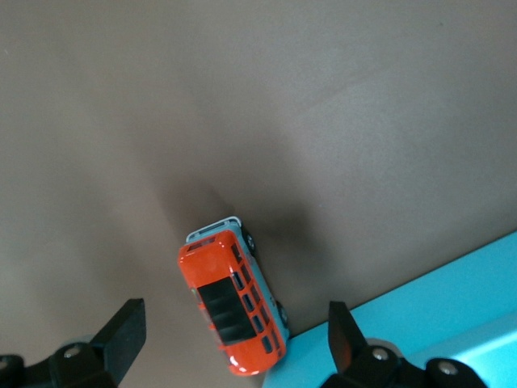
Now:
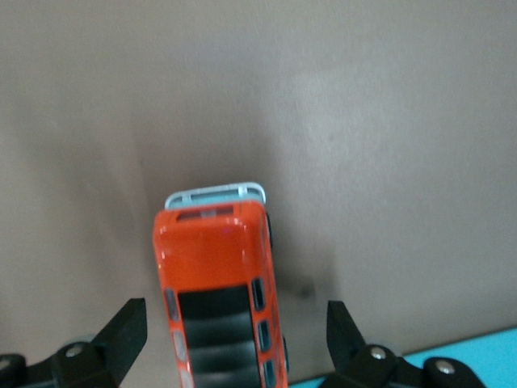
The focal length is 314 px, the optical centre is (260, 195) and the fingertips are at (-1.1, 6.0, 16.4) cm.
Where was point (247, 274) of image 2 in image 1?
[229, 272]
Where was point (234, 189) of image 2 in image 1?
[222, 222]
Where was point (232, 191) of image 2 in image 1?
[221, 223]
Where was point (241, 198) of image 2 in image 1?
[225, 227]
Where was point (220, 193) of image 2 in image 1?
[215, 226]
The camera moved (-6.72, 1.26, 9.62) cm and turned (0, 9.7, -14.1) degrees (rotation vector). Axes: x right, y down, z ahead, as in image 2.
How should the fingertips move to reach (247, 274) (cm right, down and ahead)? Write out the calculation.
Same point in image 1: (229, 272)
Lens distortion: small
With the camera's turn undone = (229, 272) rotated by (0, -9.7, 14.1) degrees = (156, 258)
Disparity in x = 156 - 247 = -91 px
Pixels from centre = 156 - 260 = -104 px
Depth = (focal length × move right - pixels from centre × move ahead) / disparity = (314 × (-6.72) - (-104) × 9.62) / (-91) = (-2110.08 - (-1000.48)) / (-91) = -1109.6 / (-91) = 12.2 cm
Right of the camera = (x - centre x) × depth / focal length = (247 - 260) × 12.2 / 314 = -0.5 cm
Down from the camera = (y - centre y) × depth / focal length = (274 - 195) × 12.2 / 314 = 3.1 cm
Offset = (right, down, depth) - fingertips = (-0.5, 3.1, 12.2) - (-1.1, 6.0, 16.4) = (0.6, -2.9, -4.2) cm
Would the fingertips close on that exact spot? no
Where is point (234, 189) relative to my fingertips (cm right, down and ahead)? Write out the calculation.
Same point in image 1: (222, 222)
Lens distortion: small
With the camera's turn undone = (222, 222) rotated by (0, -9.7, 14.1) degrees = (161, 206)
Disparity in x = 161 - 234 = -73 px
Pixels from centre = 161 - 260 = -99 px
Depth = (focal length × move right - pixels from centre × move ahead) / disparity = (314 × (-6.72) - (-99) × 9.62) / (-73) = (-2110.08 - (-952.38)) / (-73) = -1157.7 / (-73) = 15.9 cm
Right of the camera = (x - centre x) × depth / focal length = (234 - 260) × 15.9 / 314 = -1.3 cm
Down from the camera = (y - centre y) × depth / focal length = (189 - 195) × 15.9 / 314 = -0.3 cm
Offset = (right, down, depth) - fingertips = (-1.3, -0.3, 15.9) - (-1.1, 6.0, 16.4) = (-0.2, -6.3, -0.5) cm
Would the fingertips close on that exact spot? no
